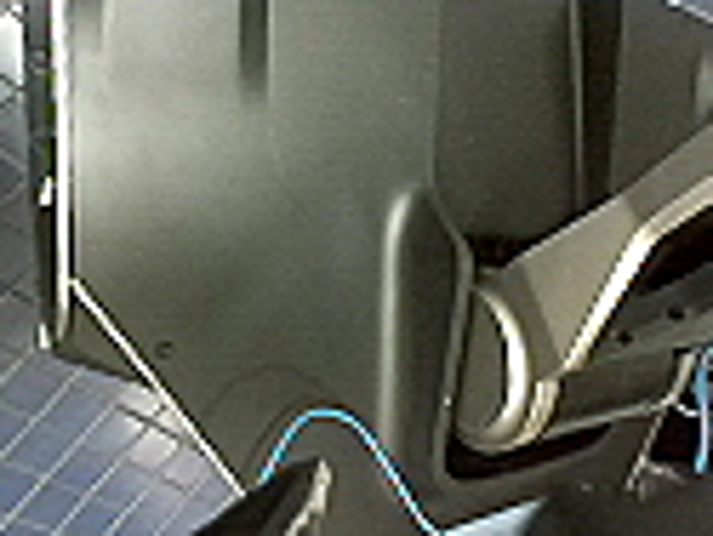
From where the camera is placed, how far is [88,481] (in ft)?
2.022

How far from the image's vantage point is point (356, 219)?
344mm

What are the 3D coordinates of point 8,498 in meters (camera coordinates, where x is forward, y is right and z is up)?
(0.584, -0.384, -0.257)

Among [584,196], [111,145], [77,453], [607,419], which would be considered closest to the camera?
[111,145]

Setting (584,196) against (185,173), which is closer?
(185,173)

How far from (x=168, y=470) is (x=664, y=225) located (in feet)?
2.064

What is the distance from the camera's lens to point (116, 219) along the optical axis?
0.284 metres

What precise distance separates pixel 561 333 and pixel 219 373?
20.5 centimetres

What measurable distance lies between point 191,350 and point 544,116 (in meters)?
0.358

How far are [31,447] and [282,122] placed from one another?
502mm

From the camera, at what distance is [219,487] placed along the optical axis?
69.0 cm

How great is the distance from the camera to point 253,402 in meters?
0.324

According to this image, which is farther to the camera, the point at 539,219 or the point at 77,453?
the point at 77,453

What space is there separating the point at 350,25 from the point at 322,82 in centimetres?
4.2

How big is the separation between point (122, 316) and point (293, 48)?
18.5cm

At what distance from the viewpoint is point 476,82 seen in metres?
0.420

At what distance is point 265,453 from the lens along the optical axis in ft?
1.083

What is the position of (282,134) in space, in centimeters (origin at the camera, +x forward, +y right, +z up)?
(31.8, -4.5, 8.2)

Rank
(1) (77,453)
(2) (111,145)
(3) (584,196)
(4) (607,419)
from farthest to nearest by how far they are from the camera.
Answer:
(1) (77,453), (3) (584,196), (4) (607,419), (2) (111,145)

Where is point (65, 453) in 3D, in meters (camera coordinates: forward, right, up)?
(0.599, -0.331, -0.212)

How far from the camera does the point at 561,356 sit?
28.7 centimetres

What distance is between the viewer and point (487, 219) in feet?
1.402

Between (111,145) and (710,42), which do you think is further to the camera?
(710,42)
